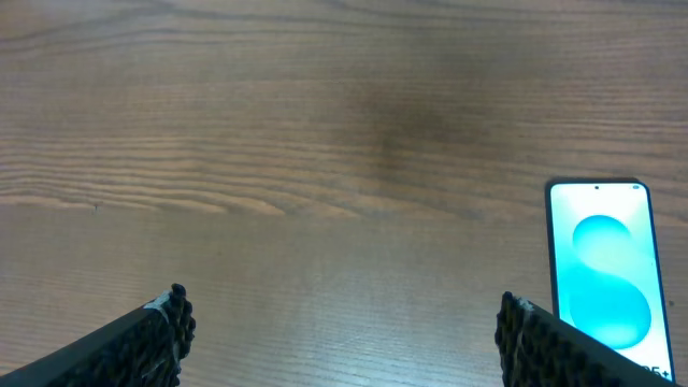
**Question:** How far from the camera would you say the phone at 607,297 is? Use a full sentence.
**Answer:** Looking through the camera, the phone at 607,297 is about 10.5 in away.

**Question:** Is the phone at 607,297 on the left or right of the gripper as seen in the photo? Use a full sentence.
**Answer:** Relative to the gripper, the phone at 607,297 is on the right.

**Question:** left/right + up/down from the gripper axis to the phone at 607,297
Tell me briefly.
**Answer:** Go 8.0 in to the right and 4.6 in down.

